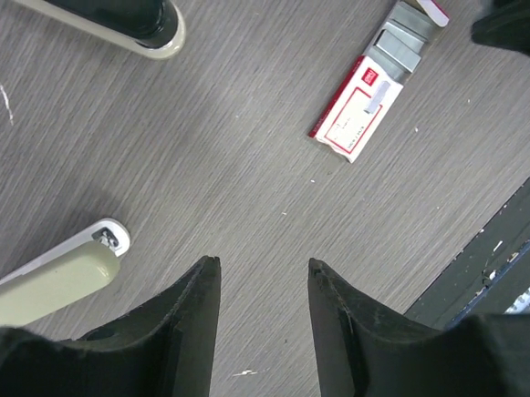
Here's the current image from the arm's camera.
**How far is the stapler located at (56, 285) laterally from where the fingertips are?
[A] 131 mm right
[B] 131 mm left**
B

